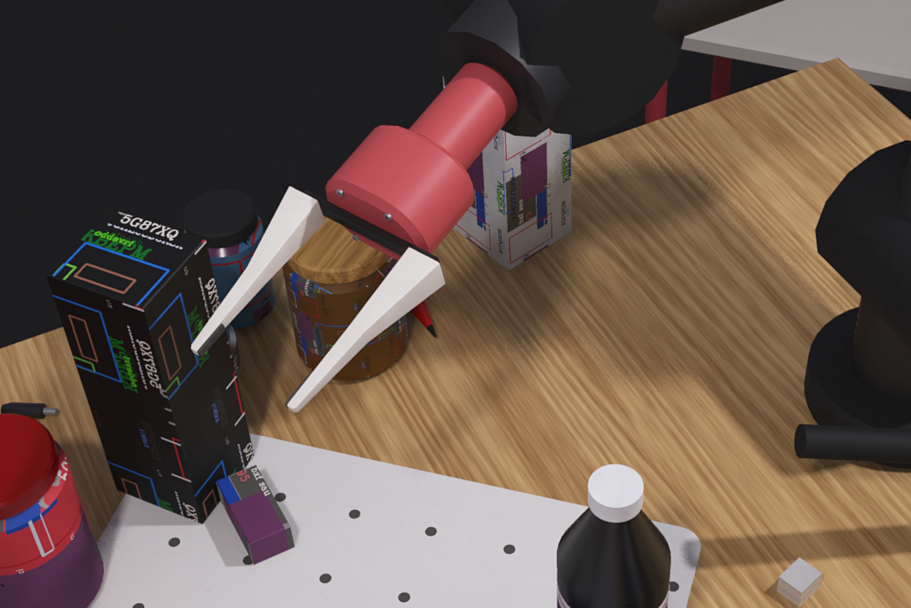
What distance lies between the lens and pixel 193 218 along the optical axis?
46.38 inches

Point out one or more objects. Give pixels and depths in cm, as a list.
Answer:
- bottle (613,549): 84.6 cm
- box (255,514): 107.0 cm

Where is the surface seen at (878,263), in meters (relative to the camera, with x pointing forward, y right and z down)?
(1.016, 0.279, -0.027)

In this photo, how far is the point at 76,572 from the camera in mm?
1019

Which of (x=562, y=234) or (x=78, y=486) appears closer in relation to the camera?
(x=78, y=486)

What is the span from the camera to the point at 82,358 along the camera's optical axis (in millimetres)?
1020

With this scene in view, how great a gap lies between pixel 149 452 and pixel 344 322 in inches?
6.86

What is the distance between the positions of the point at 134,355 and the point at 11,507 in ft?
0.398

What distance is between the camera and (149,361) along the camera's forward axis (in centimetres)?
98.2

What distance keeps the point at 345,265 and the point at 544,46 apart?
0.967ft

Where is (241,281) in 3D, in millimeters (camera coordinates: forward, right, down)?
(853, -119, -12)

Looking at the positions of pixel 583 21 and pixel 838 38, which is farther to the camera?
pixel 838 38

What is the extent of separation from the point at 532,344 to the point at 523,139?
16.0 centimetres

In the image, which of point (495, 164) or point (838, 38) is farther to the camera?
point (838, 38)

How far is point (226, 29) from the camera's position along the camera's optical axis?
110.91 inches

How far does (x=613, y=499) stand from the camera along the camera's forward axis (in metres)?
0.829

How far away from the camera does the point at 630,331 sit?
1.211 metres

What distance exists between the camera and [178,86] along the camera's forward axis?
269.9cm
